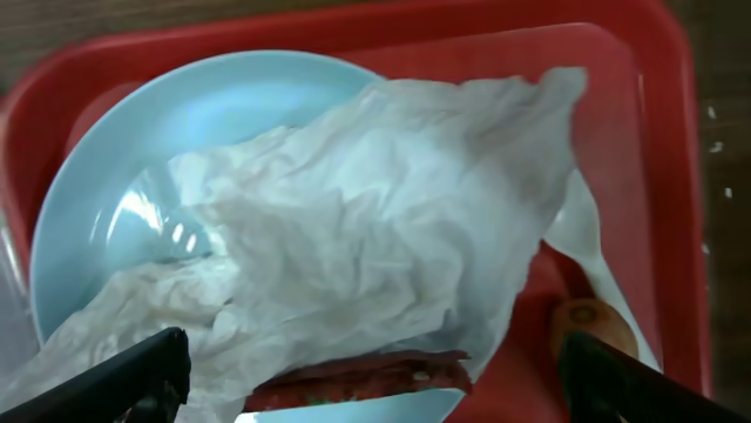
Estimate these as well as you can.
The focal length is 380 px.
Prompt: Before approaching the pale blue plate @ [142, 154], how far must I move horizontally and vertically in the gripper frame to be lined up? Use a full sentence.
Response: It's 9.3 centimeters left and 2.6 centimeters up in the gripper's frame.

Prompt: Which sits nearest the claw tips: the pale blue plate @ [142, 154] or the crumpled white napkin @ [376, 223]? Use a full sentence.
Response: For the pale blue plate @ [142, 154] versus the crumpled white napkin @ [376, 223], the item nearer the tool tip is the crumpled white napkin.

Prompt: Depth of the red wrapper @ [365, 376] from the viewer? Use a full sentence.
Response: Looking through the camera, the red wrapper @ [365, 376] is about 14.4 centimeters away.

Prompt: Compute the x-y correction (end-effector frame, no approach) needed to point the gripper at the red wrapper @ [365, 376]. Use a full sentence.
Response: To point right at the red wrapper @ [365, 376], I need to shift 0.3 centimeters left and 4.7 centimeters down.

